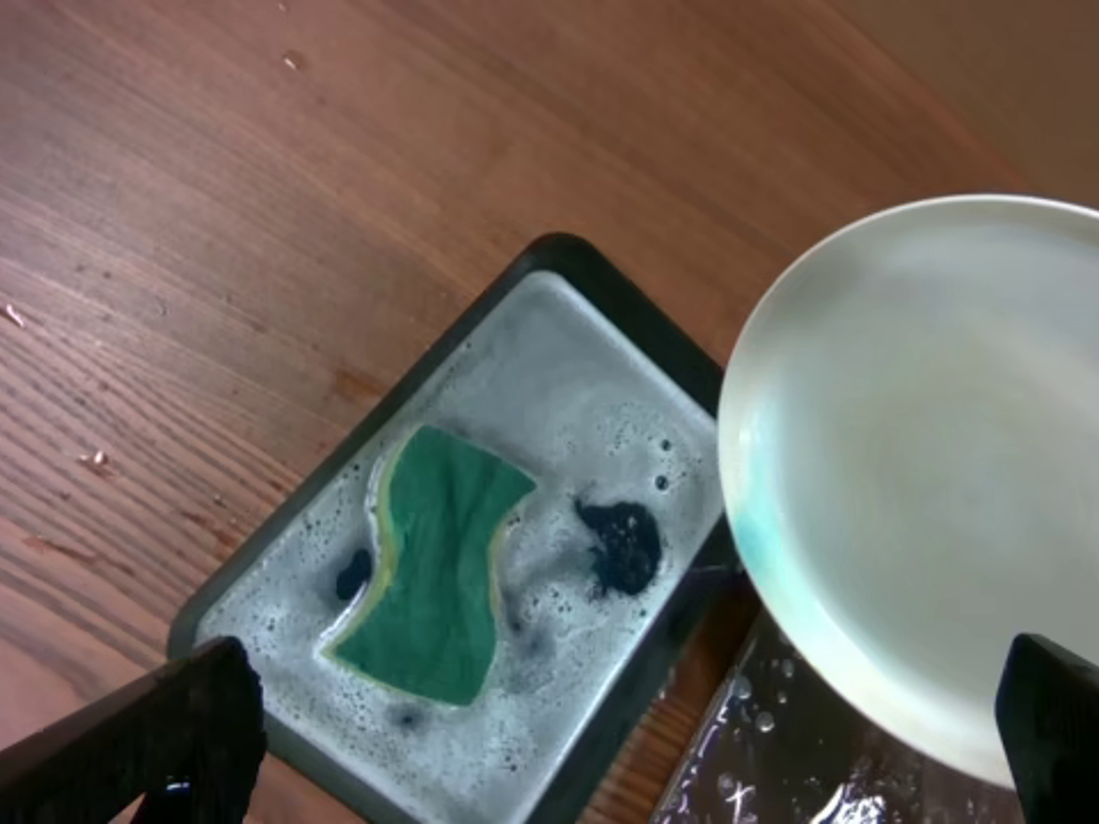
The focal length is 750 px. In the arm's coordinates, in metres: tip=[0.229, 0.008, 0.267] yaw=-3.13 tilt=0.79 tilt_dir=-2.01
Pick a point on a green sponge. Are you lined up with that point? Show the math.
Green sponge: pixel (436, 561)
Going straight down, the gripper lands at: (386, 617)
Error right in the image ≈ 0.020 m
Error up in the image ≈ 0.025 m
Image right, in the arm's axes = (cos(yaw), sin(yaw)) = (cos(-3.13), sin(-3.13)) = (-1.000, -0.012)
Image up, in the arm's axes = (-sin(yaw), cos(yaw)) = (0.012, -1.000)
Move = error right * image right + error up * image up = 0.020 * (-1.000, -0.012) + 0.025 * (0.012, -1.000) = (-0.020, -0.025) m
Target = tip + move = (0.229, 0.008) + (-0.020, -0.025) = (0.209, -0.017) m
Length of the move = sqrt((-0.020)^2 + (-0.025)^2) = 0.032 m
Lined up (within 0.02 m)? 0.032 >= 0.02, so no
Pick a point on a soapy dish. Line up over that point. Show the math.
Soapy dish: pixel (974, 458)
Going straight down, the gripper lands at: (386, 617)
Error right in the image ≈ 0.145 m
Error up in the image ≈ 0.050 m
Image right, in the arm's axes = (cos(yaw), sin(yaw)) = (cos(-3.13), sin(-3.13)) = (-1.000, -0.012)
Image up, in the arm's axes = (-sin(yaw), cos(yaw)) = (0.012, -1.000)
Move = error right * image right + error up * image up = 0.145 * (-1.000, -0.012) + 0.050 * (0.012, -1.000) = (-0.144, -0.052) m
Target = tip + move = (0.229, 0.008) + (-0.144, -0.052) = (0.085, -0.044) m
Length of the move = sqrt((-0.144)^2 + (-0.052)^2) = 0.153 m
Lined up before the move (within 0.02 m)? 0.153 >= 0.02, so no
